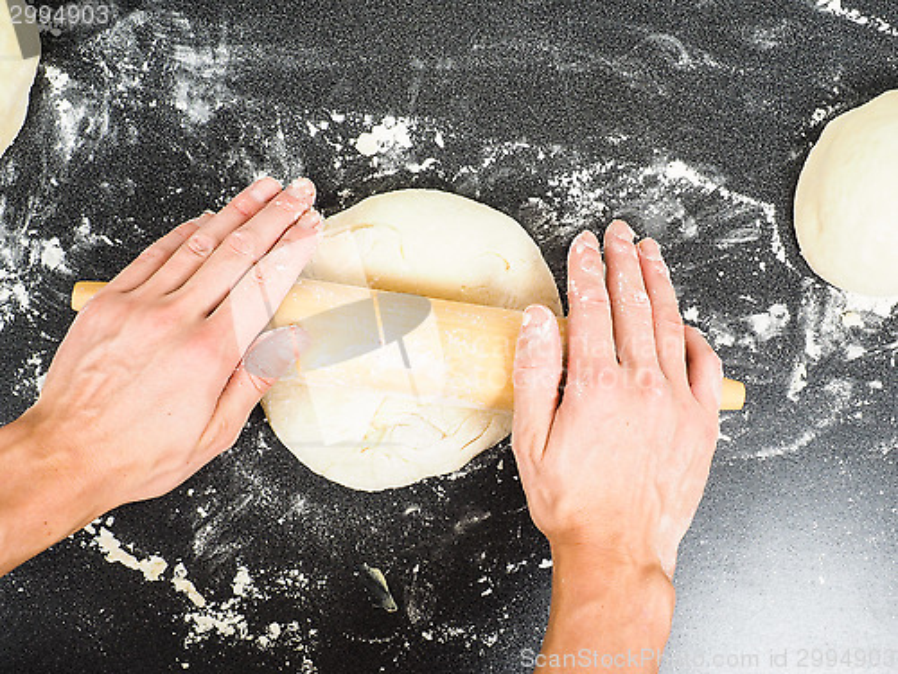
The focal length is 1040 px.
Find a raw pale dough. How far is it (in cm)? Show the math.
Position in the image: (410, 266)
Edges: (349, 486), (464, 198)
Apparent size = sqrt((464 - 349)^2 + (486 - 198)^2) = 310 px
Actual size: about 18.2 cm
Depth = focal length * actual size / apparent size = 1040 * 18.2 / 310 = 61.1 cm
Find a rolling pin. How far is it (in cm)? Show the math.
Position in the image: (406, 344)
Edges: (78, 290), (740, 403)
Apparent size = sqrt((740 - 78)^2 + (403 - 290)^2) = 672 px
Actual size: about 36.1 cm
Depth = focal length * actual size / apparent size = 1040 * 36.1 / 672 = 55.9 cm
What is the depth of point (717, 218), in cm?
64.4
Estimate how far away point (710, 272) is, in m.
0.645
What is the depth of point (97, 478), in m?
0.523
